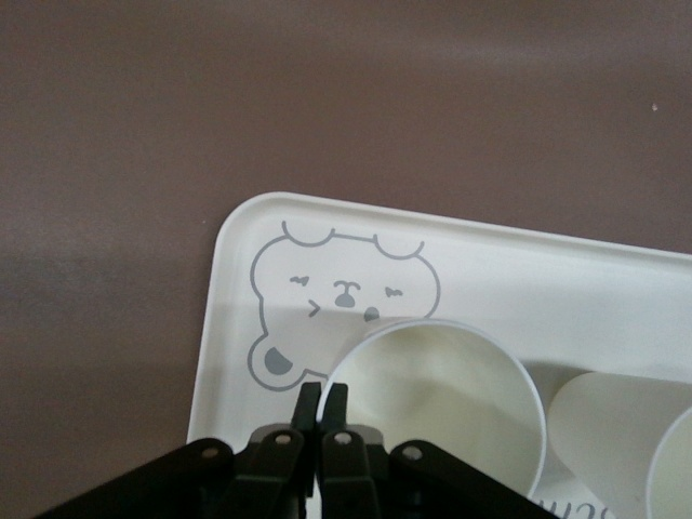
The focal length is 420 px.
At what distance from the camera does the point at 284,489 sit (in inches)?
3.73

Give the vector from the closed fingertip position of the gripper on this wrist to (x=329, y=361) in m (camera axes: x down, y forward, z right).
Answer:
(-0.010, 0.061, 0.000)

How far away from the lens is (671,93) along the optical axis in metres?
0.254

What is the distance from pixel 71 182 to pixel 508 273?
0.242m

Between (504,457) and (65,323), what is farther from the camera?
(65,323)

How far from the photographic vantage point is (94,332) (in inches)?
8.54

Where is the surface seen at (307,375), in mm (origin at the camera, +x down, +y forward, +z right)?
(60, 224, -22)

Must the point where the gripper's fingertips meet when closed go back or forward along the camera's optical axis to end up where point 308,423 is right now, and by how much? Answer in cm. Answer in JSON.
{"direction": "back", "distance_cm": 3.3}

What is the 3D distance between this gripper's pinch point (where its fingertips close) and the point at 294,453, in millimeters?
53

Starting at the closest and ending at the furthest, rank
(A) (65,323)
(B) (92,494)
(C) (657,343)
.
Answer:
1. (B) (92,494)
2. (A) (65,323)
3. (C) (657,343)

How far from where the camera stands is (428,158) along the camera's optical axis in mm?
238

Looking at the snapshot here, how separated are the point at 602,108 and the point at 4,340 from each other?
0.356 m

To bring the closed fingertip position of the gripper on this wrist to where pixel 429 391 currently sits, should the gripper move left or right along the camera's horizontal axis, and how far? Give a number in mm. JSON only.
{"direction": "right", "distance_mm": 51}

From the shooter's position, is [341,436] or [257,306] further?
[257,306]

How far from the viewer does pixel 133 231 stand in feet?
0.725

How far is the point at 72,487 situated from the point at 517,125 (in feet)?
1.018

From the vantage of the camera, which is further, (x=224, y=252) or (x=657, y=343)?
(x=657, y=343)

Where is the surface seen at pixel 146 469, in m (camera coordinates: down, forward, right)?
(0.051, 0.103, -0.050)

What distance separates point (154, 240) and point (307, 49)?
0.444 ft

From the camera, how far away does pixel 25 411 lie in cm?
21.2

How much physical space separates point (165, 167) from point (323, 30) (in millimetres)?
116

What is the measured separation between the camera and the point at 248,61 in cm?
23.0

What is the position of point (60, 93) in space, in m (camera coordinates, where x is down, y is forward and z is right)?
(-0.091, 0.221, -0.154)

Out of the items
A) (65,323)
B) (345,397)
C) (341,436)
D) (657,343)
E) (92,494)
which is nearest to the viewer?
(92,494)

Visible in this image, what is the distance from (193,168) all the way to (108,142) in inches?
1.82

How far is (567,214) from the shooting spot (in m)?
0.244

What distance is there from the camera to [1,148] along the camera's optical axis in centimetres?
21.7
